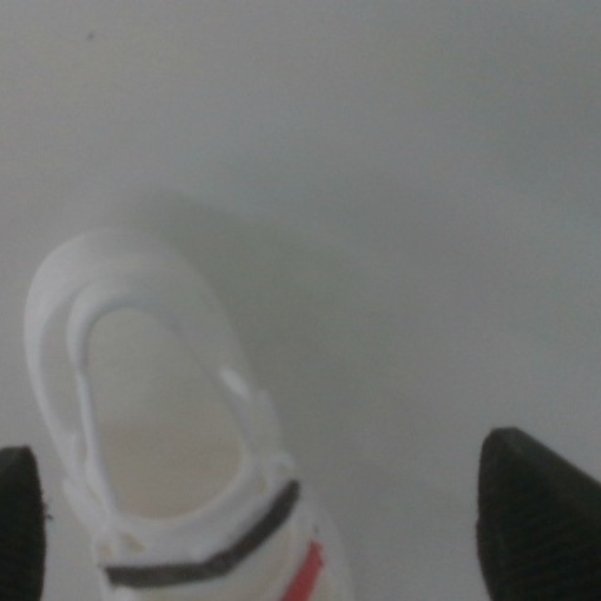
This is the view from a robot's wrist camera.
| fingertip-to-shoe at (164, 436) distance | 7.9 centimeters. |
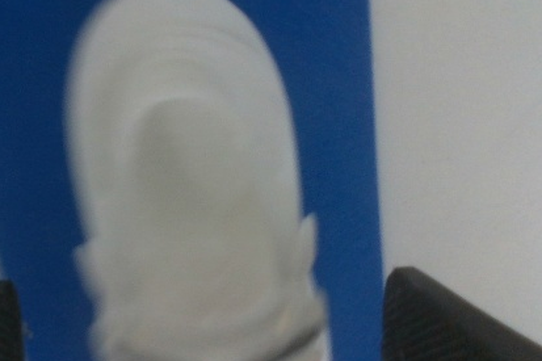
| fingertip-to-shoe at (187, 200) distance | 4.1 centimeters. |
